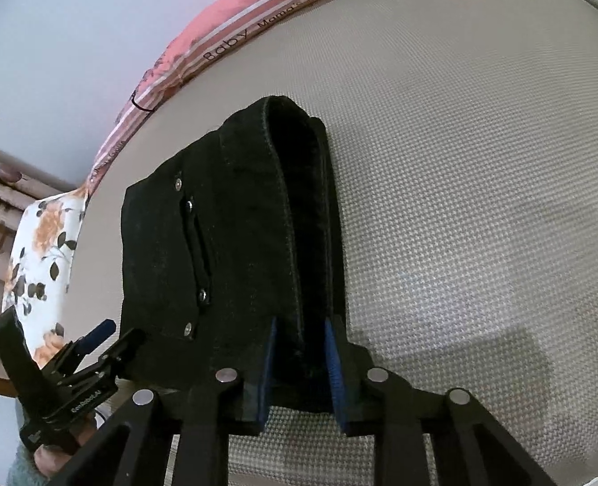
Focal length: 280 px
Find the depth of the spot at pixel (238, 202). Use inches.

Approx. 6.2 in.

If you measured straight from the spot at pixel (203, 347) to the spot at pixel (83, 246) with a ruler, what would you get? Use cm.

Approx. 61.0 cm.

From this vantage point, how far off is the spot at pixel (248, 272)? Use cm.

Approx. 14.7 cm.

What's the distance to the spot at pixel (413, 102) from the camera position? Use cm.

Approx. 16.6 cm.

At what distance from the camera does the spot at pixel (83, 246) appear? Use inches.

Approx. 21.1 in.

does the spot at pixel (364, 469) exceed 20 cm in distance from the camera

Nope.

